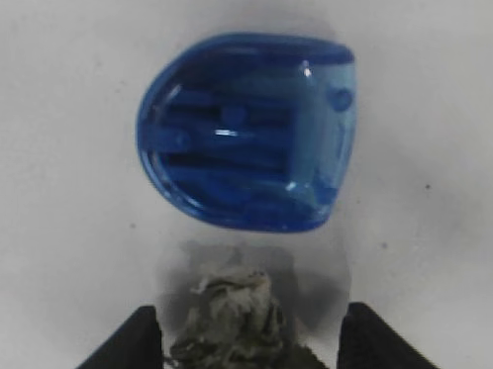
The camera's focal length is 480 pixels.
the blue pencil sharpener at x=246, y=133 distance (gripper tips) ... 2.0 in.
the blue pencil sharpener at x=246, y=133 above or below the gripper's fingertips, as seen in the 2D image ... Above.
